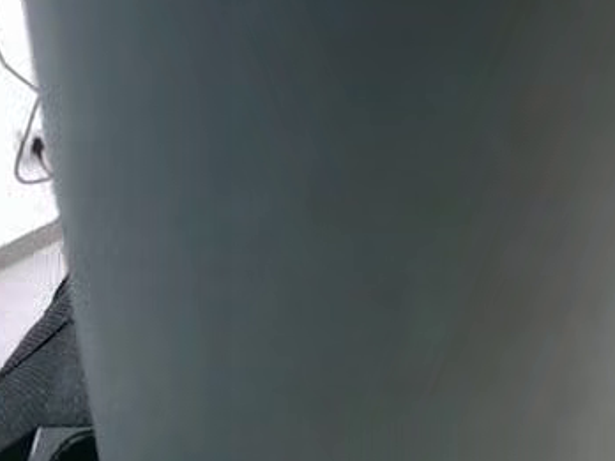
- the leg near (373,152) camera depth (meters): 0.044
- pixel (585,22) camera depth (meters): 0.041
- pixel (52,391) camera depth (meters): 0.071
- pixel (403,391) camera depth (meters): 0.052
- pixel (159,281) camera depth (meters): 0.052
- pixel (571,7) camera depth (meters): 0.040
